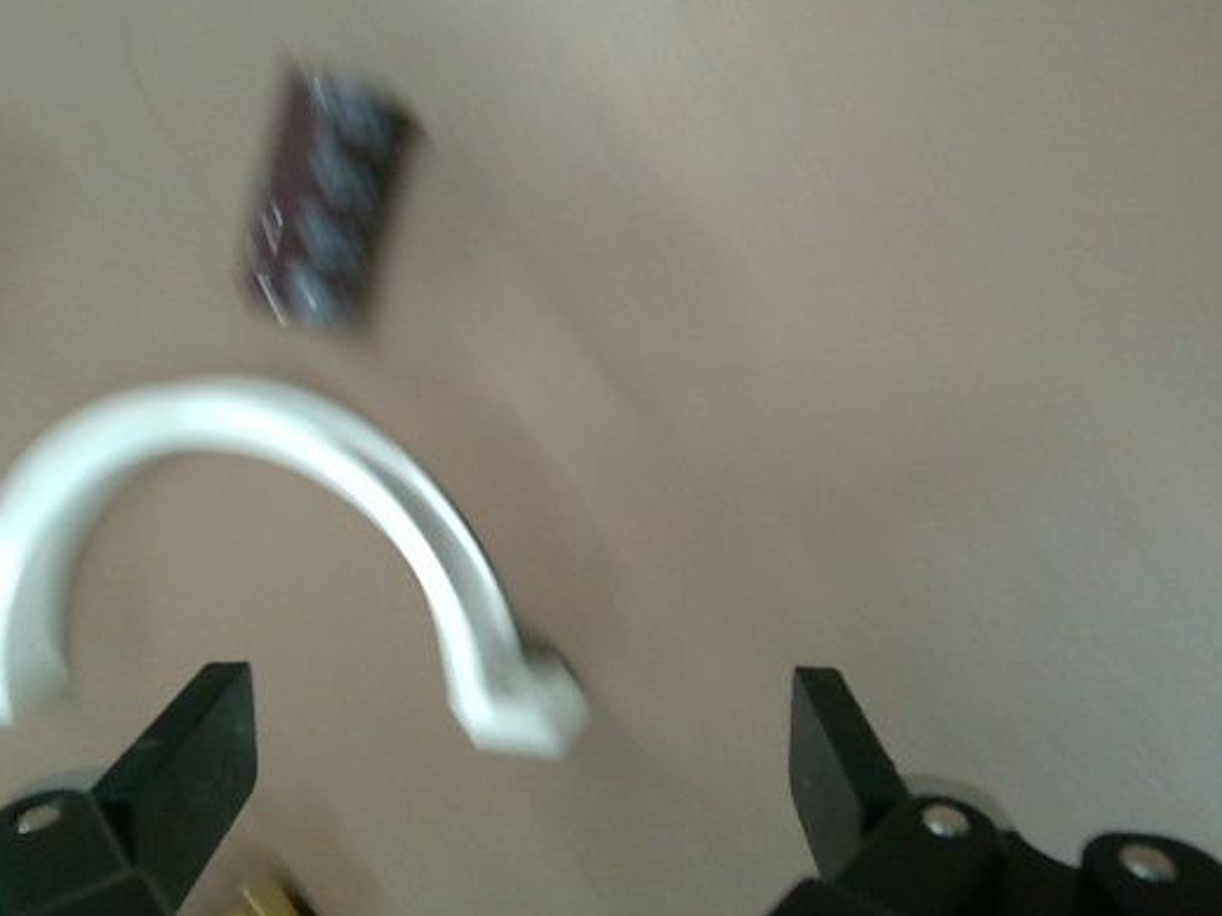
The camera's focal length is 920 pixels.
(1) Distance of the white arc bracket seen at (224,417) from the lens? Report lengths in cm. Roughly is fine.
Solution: Roughly 26 cm from the viewpoint.
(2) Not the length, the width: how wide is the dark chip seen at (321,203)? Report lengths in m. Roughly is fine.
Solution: Something like 0.03 m.
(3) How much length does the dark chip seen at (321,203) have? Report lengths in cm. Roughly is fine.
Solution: 6 cm or so.
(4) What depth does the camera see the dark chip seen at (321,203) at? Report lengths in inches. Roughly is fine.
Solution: About 9 in.
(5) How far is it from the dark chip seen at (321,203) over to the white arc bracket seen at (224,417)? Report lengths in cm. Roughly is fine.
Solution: It's about 7 cm.
